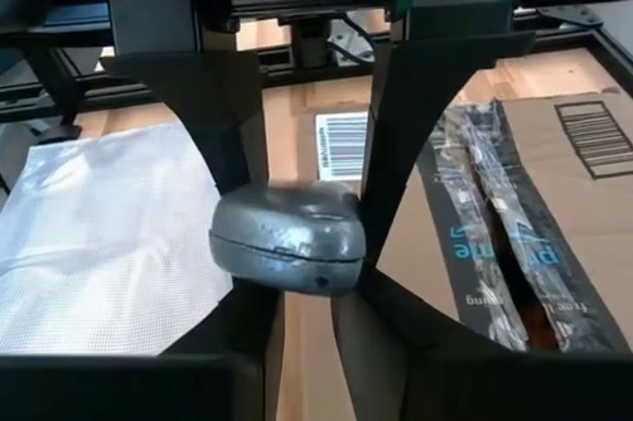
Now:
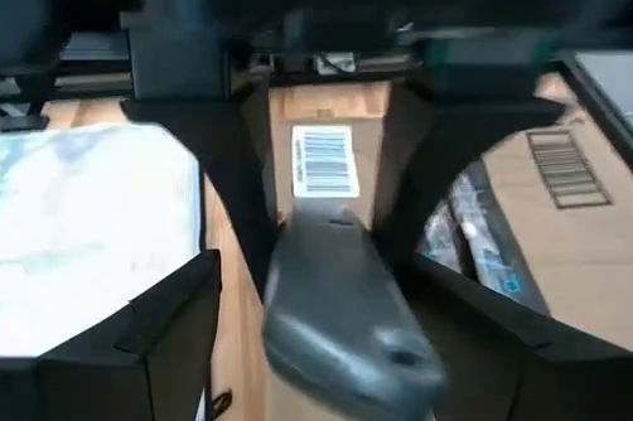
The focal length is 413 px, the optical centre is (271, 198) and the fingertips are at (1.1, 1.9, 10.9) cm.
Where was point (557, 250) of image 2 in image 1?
[595, 219]
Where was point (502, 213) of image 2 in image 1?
[533, 187]
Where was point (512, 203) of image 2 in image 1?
[543, 176]
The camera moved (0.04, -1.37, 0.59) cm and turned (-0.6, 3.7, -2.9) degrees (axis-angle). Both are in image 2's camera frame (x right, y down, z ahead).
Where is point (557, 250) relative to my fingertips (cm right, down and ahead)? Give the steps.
In image 1: (595, 219)
Lens distortion: small
With the camera's turn undone = (595, 219) rotated by (0.6, -3.7, 2.9) degrees = (552, 229)
Parallax in y = 229 - 250 = -21 px
Pixels from centre = 229 - 198 = 31 px
Depth = (focal length × move down - pixels from centre × move ahead) / parallax = (413 × (-1.37) - 31 × 0.59) / (-21) = (-565.81 - 18.29) / (-21) = -584.1 / (-21) = 27.8 cm
Right of the camera ≈ 19.6 cm
Down from the camera ≈ 3.5 cm
From the fingertips = (right, down, depth) - fingertips = (19.6, 3.5, 27.8) - (1.1, 1.9, 10.9) = (18.5, 1.6, 16.9) cm
If I closed now, would that point be between the fingertips? no
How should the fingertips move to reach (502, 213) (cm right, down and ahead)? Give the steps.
In image 1: (533, 187)
Lens distortion: small
With the camera's turn undone = (533, 187) rotated by (0.6, -3.7, 2.9) degrees = (497, 195)
Parallax in y = 195 - 213 = -18 px
Pixels from centre = 195 - 198 = -3 px
Depth = (focal length × move down - pixels from centre × move ahead) / parallax = (413 × (-1.37) - (-3) × 0.59) / (-18) = (-565.81 - (-1.77)) / (-18) = -564.04 / (-18) = 31.3 cm
Right of the camera ≈ 17.7 cm
Down from the camera ≈ 1.1 cm
From the fingertips = (right, down, depth) - fingertips = (17.7, 1.1, 31.3) - (1.1, 1.9, 10.9) = (16.6, -0.8, 20.4) cm
If I closed now, would that point be between the fingertips? no
